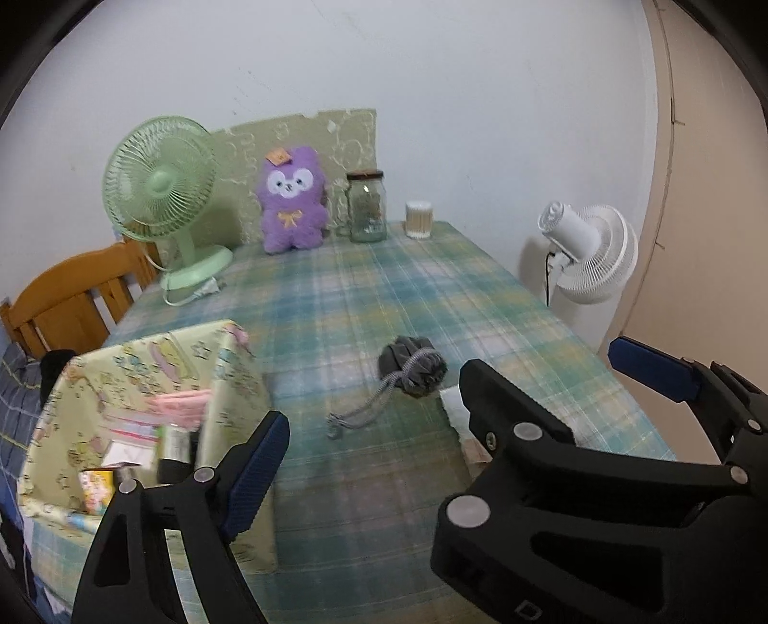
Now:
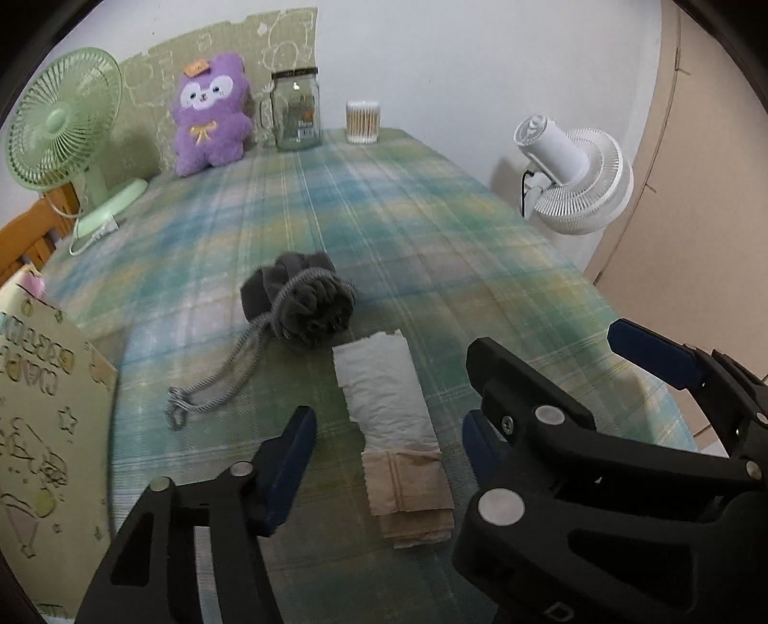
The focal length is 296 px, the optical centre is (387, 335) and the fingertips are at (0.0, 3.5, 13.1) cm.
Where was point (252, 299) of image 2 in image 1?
[383, 363]
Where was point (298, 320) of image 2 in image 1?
[421, 375]
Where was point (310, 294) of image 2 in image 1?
[427, 361]
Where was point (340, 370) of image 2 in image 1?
[445, 402]
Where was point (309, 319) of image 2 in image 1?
[427, 375]
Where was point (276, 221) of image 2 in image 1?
[374, 309]
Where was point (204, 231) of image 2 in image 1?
[316, 310]
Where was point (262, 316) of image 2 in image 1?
[394, 373]
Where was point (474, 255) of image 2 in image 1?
[510, 335]
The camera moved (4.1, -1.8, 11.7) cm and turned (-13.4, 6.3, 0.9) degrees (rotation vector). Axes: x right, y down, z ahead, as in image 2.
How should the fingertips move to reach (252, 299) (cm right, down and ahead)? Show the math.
Same point in image 1: (383, 363)
Lens distortion: too large to triangulate
Estimated depth ≈ 14.1 cm
Right of the camera ≈ -7.0 cm
Down from the camera ≈ -1.9 cm
From the fingertips = (right, down, depth) − fingertips = (-7.0, -1.9, 14.1) − (0.0, 3.5, 13.1) = (-7.0, -5.4, 1.0) cm
Between the fingers? no
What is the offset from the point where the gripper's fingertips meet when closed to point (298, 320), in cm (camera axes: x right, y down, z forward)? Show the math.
Same point in image 1: (421, 375)
Lens distortion: small
Without the rotation = (421, 375) rotated by (13.4, -6.3, -0.9) degrees = (388, 305)
Parallax in x = 388 − 298 = 90 px
Pixels from centre = 388 − 387 = 1 px
Depth = (focal length × move right − pixels from centre × move ahead) / parallax = (296 × 4.1 − 1 × 11.7) / 90 = (1213.6 − 11.7) / 90 = 1201.9 / 90 = 13.4 cm
Right of the camera = (x − centre x) × depth / focal length = (298 − 387) × 13.4 / 296 = -4.0 cm
Down from the camera = (y − centre y) × depth / focal length = (320 − 335) × 13.4 / 296 = -0.7 cm
From the fingertips = (right, down, depth) − fingertips = (-4.0, -0.7, 13.4) − (0.0, 3.5, 13.1) = (-4.0, -4.2, 0.3) cm
Between the fingers? no
